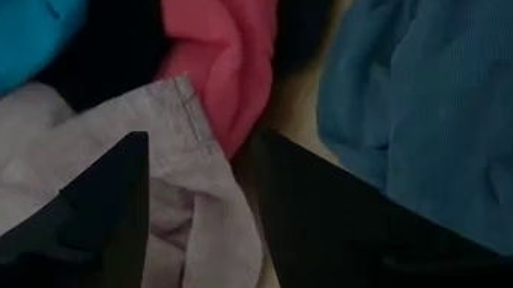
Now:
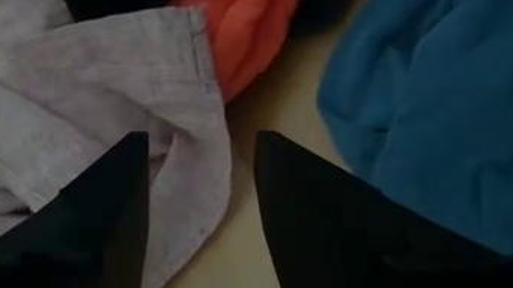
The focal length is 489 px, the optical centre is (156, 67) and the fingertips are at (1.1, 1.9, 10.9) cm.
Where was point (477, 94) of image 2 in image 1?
[460, 93]
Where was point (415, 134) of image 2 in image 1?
[415, 144]
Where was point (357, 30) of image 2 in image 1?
[337, 56]
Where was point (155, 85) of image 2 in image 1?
[161, 157]
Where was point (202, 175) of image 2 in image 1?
[231, 233]
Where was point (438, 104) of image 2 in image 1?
[426, 112]
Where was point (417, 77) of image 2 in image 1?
[400, 87]
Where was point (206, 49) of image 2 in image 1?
[199, 111]
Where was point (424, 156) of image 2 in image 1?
[429, 164]
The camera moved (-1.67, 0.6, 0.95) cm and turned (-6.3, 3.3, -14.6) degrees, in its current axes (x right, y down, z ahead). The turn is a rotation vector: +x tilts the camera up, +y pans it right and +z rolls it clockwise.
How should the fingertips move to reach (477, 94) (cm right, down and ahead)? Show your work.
In image 1: (460, 93)
Lens distortion: small
Corrected for the turn = (460, 93) rotated by (6.3, -3.3, 14.6) degrees = (411, 109)
Shift in x = 411 − 477 = -66 px
Pixels from centre = 411 − 156 = 255 px
Depth = (focal length × move right − pixels from centre × move ahead) ÷ shift = (489 × (-1.67) − 255 × 0.95) ÷ (-66) = (-816.63 − 242.25) ÷ (-66) = -1058.88 ÷ (-66) = 16.0 cm
Right of the camera = (x − centre x) × depth ÷ focal length = (477 − 156) × 16.0 ÷ 489 = 10.5 cm
Down from the camera = (y − centre y) × depth ÷ focal length = (94 − 67) × 16.0 ÷ 489 = 0.9 cm
Offset = (right, down, depth) − fingertips = (10.5, 0.9, 16.0) − (1.1, 1.9, 10.9) = (9.4, -1.0, 5.1) cm
Between the fingers? no
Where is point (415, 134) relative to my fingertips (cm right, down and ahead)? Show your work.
In image 1: (415, 144)
Lens distortion: small
Corrected for the turn = (415, 144) rotated by (6.3, -3.3, 14.6) degrees = (356, 145)
Shift in x = 356 − 415 = -59 px
Pixels from centre = 356 − 156 = 200 px
Depth = (focal length × move right − pixels from centre × move ahead) ÷ shift = (489 × (-1.67) − 200 × 0.95) ÷ (-59) = (-816.63 − 190) ÷ (-59) = -1006.63 ÷ (-59) = 17.1 cm
Right of the camera ≈ 9.2 cm
Down from the camera ≈ 2.4 cm
Offset = (right, down, depth) − fingertips = (9.2, 2.4, 17.1) − (1.1, 1.9, 10.9) = (8.1, 0.5, 6.2) cm
Between the fingers? no
